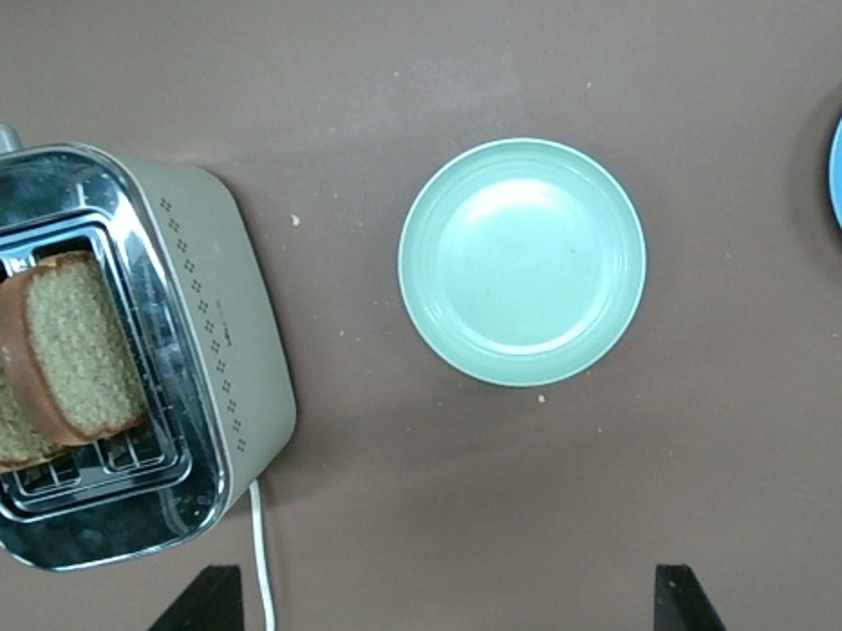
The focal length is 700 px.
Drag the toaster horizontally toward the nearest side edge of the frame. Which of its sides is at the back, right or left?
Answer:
Right.
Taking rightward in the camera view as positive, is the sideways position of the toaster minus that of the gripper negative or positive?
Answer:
Negative.
